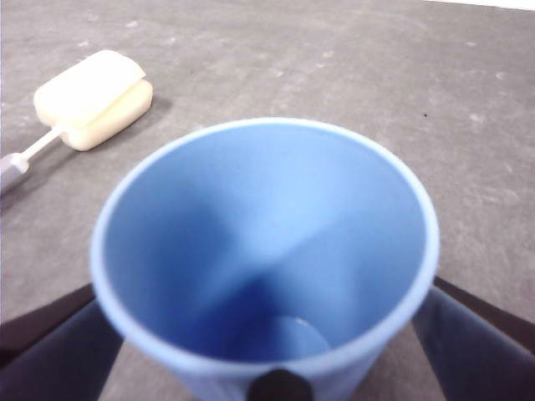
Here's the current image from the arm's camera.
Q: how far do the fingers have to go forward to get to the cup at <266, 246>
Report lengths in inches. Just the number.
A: 0.7
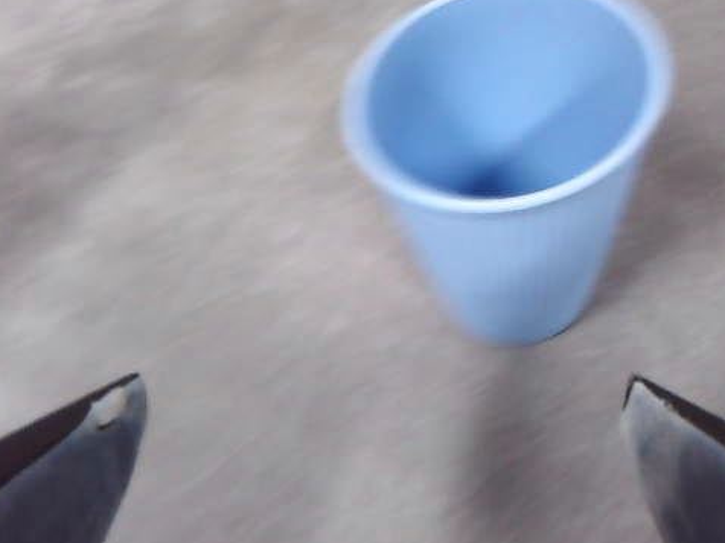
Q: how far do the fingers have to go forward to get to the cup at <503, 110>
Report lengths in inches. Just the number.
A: 4.7
